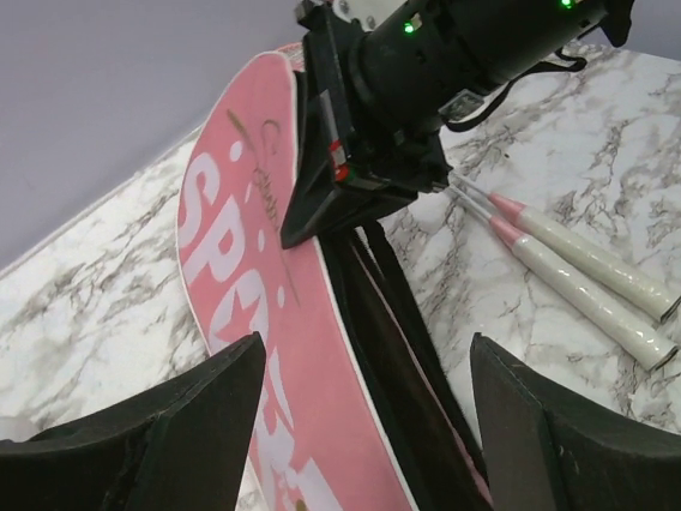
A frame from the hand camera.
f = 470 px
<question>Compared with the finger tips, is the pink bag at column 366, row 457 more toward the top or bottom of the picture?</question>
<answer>Bottom</answer>
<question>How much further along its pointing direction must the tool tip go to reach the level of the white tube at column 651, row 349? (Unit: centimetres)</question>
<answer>About 11.9 centimetres</answer>
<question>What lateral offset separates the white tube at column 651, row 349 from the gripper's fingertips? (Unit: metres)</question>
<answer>0.216 metres to the right</answer>
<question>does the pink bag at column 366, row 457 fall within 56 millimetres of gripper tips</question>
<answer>No</answer>
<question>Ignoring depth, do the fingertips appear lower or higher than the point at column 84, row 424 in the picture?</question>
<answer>Higher</answer>
